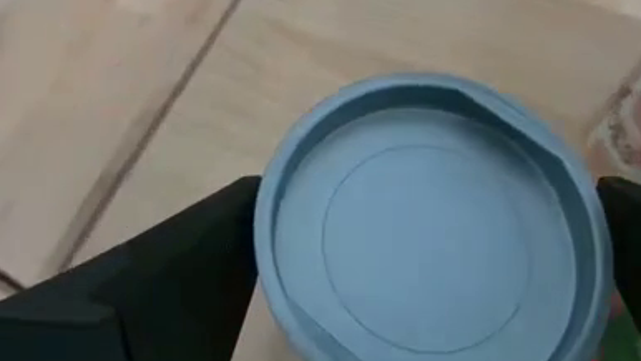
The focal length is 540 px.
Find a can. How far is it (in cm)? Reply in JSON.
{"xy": [434, 255], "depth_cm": 9.7}
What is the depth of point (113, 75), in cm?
24.6
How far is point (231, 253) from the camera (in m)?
0.088
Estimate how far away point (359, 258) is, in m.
0.095
